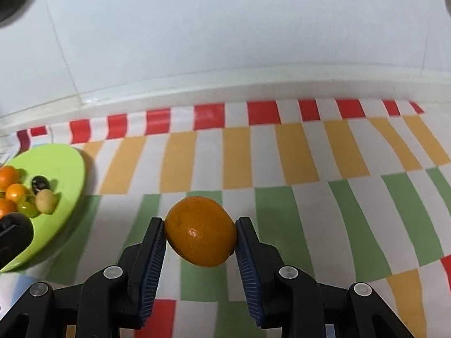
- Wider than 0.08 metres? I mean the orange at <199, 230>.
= No.
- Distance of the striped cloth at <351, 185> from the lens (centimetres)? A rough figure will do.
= 23
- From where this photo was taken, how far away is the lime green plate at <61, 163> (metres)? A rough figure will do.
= 0.31
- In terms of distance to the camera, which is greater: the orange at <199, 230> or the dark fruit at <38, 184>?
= dark fruit
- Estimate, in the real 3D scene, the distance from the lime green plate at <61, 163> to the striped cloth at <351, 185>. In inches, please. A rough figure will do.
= 14
